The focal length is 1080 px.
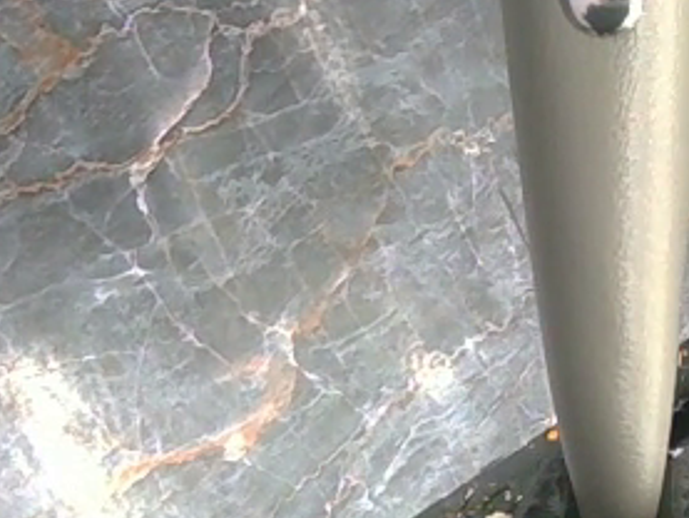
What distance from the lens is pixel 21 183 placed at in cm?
23.7

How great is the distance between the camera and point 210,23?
0.26 m

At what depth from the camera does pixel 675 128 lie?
0.10 meters

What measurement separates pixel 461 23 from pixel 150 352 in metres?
0.12

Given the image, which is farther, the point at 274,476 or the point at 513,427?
the point at 513,427

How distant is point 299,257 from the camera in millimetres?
272

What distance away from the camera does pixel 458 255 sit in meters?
0.30

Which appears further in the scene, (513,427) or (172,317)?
(513,427)

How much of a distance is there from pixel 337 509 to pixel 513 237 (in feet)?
0.30

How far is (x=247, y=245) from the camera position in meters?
0.26

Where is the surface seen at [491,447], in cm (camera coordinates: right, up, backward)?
(4.2, -5.4, -31.0)

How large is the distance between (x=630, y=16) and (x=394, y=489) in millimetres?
217

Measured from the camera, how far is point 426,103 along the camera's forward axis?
11.41 inches

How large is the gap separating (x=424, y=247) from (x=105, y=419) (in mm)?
91

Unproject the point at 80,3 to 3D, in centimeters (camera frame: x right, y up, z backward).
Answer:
(-5.0, 5.0, -24.1)

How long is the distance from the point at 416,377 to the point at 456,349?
0.050 ft

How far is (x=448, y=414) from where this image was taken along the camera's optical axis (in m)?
0.30

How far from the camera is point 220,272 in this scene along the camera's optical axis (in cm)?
26.0

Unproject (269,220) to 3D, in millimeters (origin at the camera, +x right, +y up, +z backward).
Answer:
(-16, 9, -267)

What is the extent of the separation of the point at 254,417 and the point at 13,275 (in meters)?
0.06
